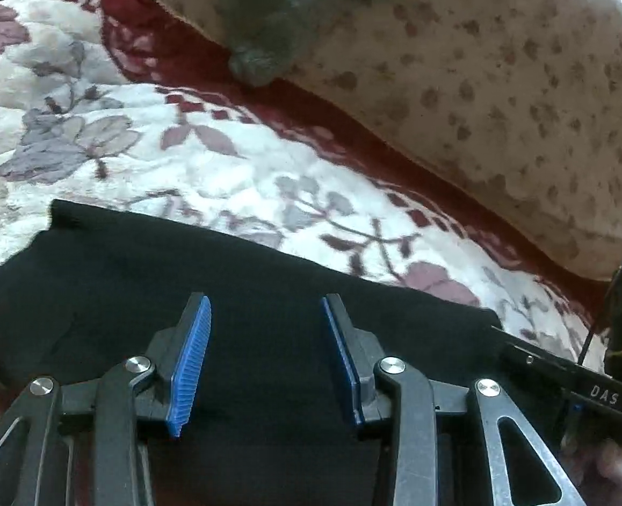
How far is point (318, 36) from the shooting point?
0.36m

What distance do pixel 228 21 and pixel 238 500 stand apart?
48.2cm

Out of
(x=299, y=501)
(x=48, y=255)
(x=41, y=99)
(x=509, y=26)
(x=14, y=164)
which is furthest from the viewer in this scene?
(x=509, y=26)

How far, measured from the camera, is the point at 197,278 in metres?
0.15

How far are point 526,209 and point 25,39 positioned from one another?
0.69m

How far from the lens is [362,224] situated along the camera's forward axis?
0.28 m

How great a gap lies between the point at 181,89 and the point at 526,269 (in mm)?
498

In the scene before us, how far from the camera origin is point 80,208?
0.14m

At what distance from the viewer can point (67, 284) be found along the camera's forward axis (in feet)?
0.39

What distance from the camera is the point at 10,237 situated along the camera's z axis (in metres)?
0.15

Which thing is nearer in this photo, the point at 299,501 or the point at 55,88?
the point at 299,501

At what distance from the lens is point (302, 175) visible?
11.26 inches

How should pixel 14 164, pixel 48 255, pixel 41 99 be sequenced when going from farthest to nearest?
pixel 41 99, pixel 14 164, pixel 48 255

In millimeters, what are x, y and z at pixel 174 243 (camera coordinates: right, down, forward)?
(-69, -4, 158)

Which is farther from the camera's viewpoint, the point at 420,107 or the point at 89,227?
the point at 420,107

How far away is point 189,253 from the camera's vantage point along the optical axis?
0.16 meters

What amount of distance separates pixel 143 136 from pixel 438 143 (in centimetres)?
37.2

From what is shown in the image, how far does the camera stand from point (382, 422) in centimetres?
7.0

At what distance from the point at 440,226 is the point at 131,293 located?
31.2 cm

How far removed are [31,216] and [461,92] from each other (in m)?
0.51

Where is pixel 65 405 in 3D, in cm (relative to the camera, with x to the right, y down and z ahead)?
(-5.7, 3.9, 5.8)

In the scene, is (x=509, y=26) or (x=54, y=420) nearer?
(x=54, y=420)

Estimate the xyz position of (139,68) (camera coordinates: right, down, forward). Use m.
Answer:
(-0.200, -0.221, 0.311)
